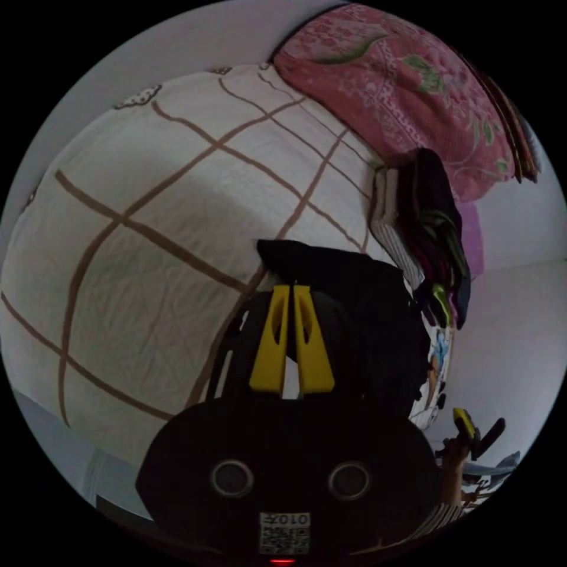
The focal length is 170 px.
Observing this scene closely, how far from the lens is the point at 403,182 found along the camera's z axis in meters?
0.37

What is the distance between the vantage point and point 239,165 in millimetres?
244

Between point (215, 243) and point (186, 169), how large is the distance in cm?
14.8

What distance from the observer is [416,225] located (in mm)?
323

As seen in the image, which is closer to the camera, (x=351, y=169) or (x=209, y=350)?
(x=209, y=350)

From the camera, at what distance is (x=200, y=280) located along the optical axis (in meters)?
0.20

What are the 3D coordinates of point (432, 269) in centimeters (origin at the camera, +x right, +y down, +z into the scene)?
(48.9, -6.8, 42.5)

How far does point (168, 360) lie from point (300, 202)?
0.34 m

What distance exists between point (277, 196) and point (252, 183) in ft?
0.17

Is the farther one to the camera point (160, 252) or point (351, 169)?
point (351, 169)

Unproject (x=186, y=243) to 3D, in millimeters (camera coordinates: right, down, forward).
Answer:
(-133, -61, 192)

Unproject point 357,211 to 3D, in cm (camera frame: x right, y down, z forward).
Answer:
(19.7, -21.7, 40.6)

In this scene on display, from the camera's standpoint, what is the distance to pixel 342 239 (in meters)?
0.35

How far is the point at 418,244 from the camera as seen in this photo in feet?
1.21

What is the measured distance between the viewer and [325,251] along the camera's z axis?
1.087ft

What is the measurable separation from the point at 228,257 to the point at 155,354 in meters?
0.16

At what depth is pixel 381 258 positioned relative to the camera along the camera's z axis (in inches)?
17.43

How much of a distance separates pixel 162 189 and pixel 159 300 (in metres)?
0.17

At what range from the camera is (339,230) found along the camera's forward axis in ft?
1.15

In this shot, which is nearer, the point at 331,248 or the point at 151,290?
the point at 151,290

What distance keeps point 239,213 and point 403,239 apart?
0.44 metres
